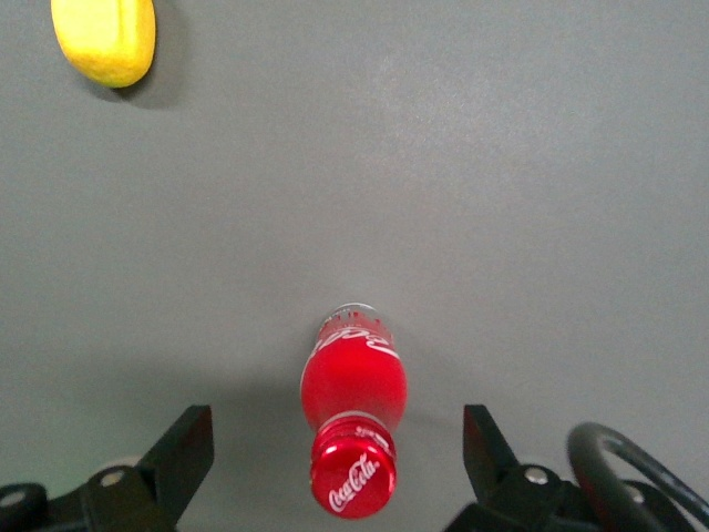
The lateral shift required before the jaws line up with the bottle at pixel x=352, y=438 is 8 millimetres right.
